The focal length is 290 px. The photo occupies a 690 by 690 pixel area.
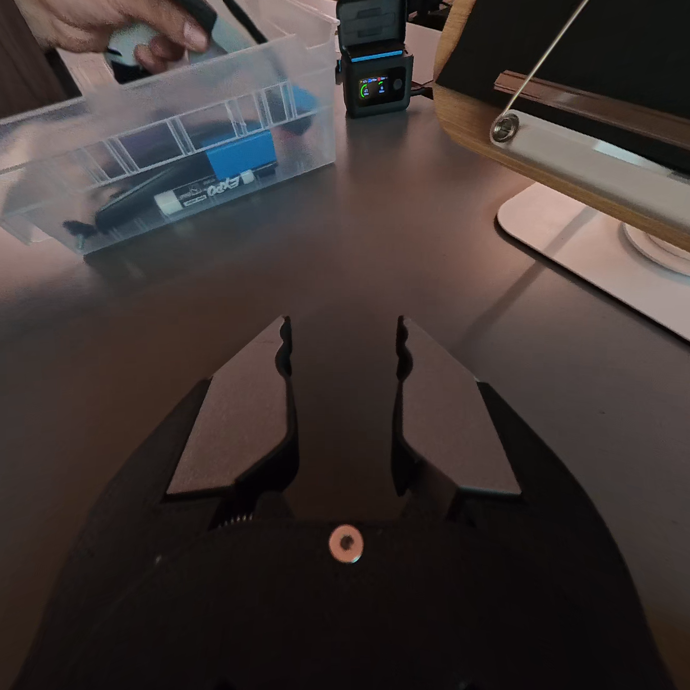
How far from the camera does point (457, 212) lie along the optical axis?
0.25 m

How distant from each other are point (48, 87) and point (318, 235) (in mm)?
249

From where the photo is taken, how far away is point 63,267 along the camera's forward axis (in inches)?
10.35

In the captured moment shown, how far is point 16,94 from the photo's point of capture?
0.793 feet

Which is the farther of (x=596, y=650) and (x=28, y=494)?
(x=28, y=494)

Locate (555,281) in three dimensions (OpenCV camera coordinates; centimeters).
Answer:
(15.0, -4.5, 20.7)

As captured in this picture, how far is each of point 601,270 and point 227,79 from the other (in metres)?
0.30

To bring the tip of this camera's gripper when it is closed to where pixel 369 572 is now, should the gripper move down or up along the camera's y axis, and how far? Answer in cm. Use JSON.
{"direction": "down", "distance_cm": 5.0}

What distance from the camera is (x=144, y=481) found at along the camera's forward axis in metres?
0.06

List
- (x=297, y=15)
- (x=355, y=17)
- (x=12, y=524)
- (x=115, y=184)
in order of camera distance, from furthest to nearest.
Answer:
(x=355, y=17)
(x=297, y=15)
(x=115, y=184)
(x=12, y=524)

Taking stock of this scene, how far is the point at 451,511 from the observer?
0.07 meters

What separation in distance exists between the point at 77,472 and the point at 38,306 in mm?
162

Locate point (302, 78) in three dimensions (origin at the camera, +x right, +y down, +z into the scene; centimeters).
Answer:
(-3.4, -21.5, 23.3)

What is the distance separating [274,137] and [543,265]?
25.1cm

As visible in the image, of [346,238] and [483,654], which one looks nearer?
[483,654]

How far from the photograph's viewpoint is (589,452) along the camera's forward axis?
0.494 feet

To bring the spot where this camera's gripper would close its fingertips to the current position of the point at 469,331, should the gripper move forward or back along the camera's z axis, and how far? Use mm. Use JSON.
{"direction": "forward", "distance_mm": 40}

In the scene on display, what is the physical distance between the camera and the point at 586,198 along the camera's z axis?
5.43 inches

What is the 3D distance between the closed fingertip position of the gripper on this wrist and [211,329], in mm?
115

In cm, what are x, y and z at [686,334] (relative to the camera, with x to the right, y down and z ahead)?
(20.5, -0.7, 17.4)

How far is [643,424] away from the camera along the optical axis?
0.15m

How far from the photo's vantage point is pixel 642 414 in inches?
6.20

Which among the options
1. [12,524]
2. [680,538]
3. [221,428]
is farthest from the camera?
[12,524]

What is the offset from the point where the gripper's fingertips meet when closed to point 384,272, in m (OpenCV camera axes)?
(0.031, -0.043, 0.074)

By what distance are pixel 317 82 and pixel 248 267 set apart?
0.537ft

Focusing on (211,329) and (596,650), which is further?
(211,329)

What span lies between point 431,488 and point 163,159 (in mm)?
304
